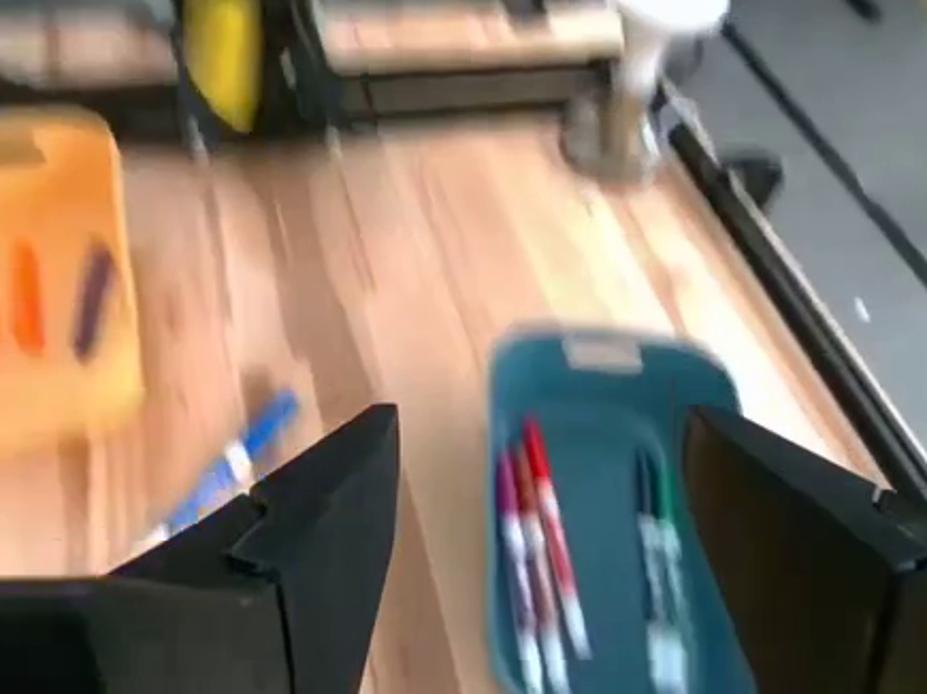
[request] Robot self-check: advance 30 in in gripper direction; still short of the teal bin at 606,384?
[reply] Nope.
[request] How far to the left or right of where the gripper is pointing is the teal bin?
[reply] Roughly 2.6 in to the right.
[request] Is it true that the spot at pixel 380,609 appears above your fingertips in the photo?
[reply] Nope.
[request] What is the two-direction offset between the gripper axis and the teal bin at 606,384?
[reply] You'd move 2.6 in to the right and 5.6 in down.
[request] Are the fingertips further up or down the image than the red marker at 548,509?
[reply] In the image, the fingertips appear further up.
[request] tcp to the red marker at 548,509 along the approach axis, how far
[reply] Estimated 9.7 in.
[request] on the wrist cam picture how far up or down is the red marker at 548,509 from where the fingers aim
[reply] Roughly 7.8 in down.
